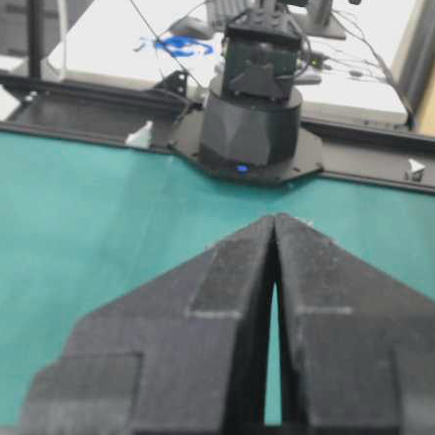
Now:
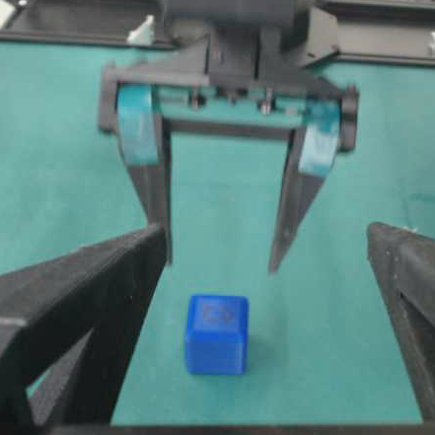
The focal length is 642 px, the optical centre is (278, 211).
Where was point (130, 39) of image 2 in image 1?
[129, 141]
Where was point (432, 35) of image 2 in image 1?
[409, 161]
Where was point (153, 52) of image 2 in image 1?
[148, 155]
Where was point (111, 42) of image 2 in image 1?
[111, 142]
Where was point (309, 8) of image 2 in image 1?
[297, 128]
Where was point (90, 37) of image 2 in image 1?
[90, 136]
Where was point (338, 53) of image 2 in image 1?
[322, 170]
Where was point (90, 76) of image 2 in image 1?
[86, 172]
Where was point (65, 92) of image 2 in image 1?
[61, 184]
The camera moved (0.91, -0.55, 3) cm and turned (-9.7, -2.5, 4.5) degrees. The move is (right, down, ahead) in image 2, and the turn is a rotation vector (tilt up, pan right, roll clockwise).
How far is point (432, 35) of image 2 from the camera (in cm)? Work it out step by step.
Match in image 1: (409, 161)
Lens distortion: small
Without the rotation = (409, 161) rotated by (9.7, 2.5, -4.5) degrees = (434, 36)
Parallax in x = 434 − 432 = 2 px, too small to triangulate
Estimated depth ≈ 79.5 cm
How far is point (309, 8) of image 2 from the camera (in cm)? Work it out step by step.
Match in image 1: (297, 128)
Lens distortion: small
Without the rotation = (297, 128) rotated by (9.7, 2.5, -4.5) degrees = (315, 11)
Parallax in x = 315 − 309 = 6 px, too small to triangulate
Estimated depth ≈ 72.9 cm
